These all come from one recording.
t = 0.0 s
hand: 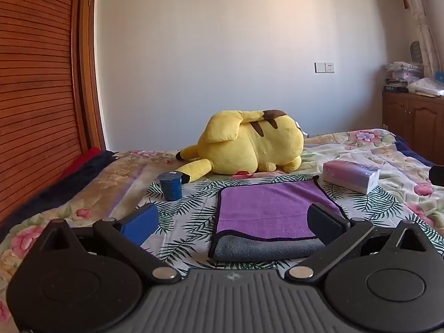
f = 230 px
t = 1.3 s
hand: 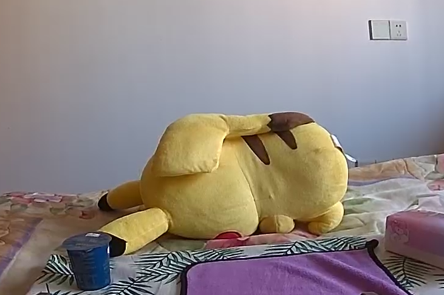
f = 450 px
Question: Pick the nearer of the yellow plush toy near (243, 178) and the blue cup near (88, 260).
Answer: That would be the blue cup.

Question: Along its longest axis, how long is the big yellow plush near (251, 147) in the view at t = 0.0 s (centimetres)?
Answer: Approximately 38.4cm.

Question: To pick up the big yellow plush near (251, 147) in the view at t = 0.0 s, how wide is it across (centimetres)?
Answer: Somewhere near 21.4cm.

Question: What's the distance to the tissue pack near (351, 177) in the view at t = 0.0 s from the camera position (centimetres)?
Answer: 57.5cm from the camera.

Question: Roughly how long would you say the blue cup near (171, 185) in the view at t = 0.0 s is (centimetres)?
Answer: Roughly 8.1cm.

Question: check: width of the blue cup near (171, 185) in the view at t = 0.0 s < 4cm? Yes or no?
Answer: No.

